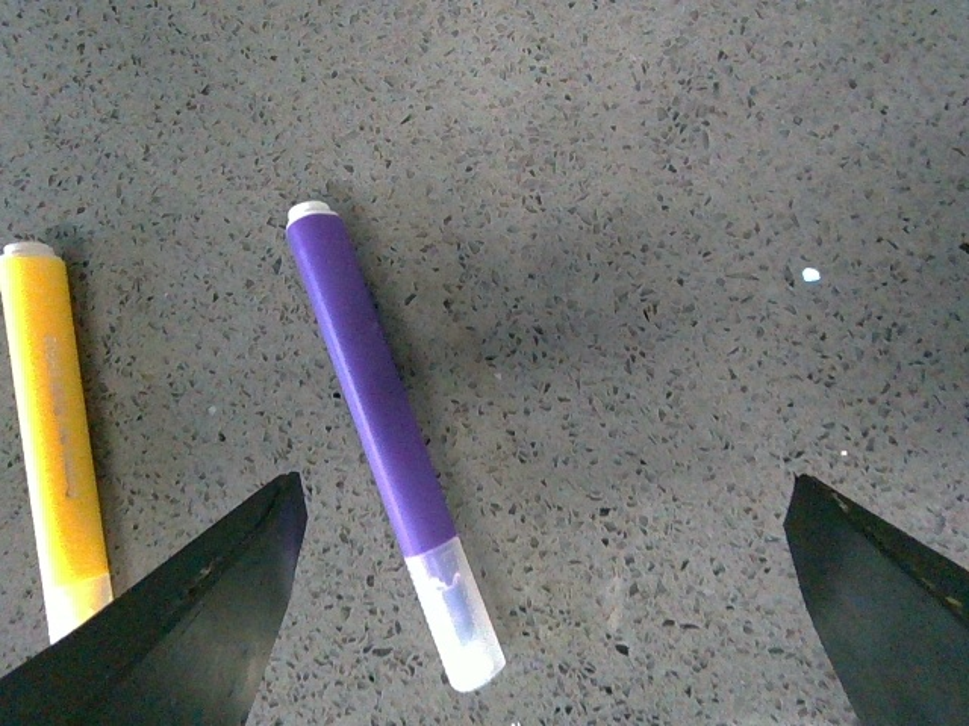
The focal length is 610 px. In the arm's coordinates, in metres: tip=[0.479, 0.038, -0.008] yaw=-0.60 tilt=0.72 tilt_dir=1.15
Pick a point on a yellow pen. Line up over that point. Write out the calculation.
Yellow pen: pixel (65, 510)
Where the gripper would land: (548, 493)
Error right in the picture ≈ -0.129 m
Error up in the picture ≈ -0.007 m
Picture right, in the arm's axes = (cos(yaw), sin(yaw)) = (cos(-0.60), sin(-0.60)) = (0.825, -0.565)
Picture up, in the arm's axes = (-sin(yaw), cos(yaw)) = (0.565, 0.825)
Move = error right × picture right + error up × picture up = -0.129 × (0.825, -0.565) + (-0.007) × (0.565, 0.825) = (-0.110, 0.067) m
Goal = tip + move = (0.479, 0.038) + (-0.110, 0.067) = (0.369, 0.105) m
Distance to move = √((-0.110)² + 0.067²) = 0.129 m
Lined up already (within 0.02 m)? 0.129 ≥ 0.02, so no
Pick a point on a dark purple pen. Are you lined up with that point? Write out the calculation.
Dark purple pen: pixel (374, 394)
Where the gripper would land: (548, 493)
Error right in the picture ≈ -0.044 m
Error up in the picture ≈ 0.025 m
Picture right, in the arm's axes = (cos(yaw), sin(yaw)) = (cos(-0.60), sin(-0.60)) = (0.825, -0.565)
Picture up, in the arm's axes = (-sin(yaw), cos(yaw)) = (0.565, 0.825)
Move = error right × picture right + error up × picture up = -0.044 × (0.825, -0.565) + 0.025 × (0.565, 0.825) = (-0.022, 0.045) m
Goal = tip + move = (0.479, 0.038) + (-0.022, 0.045) = (0.457, 0.083) m
Distance to move = √((-0.022)² + 0.045²) = 0.050 m
Lined up (within 0.02 m)? 0.050 ≥ 0.02, so no
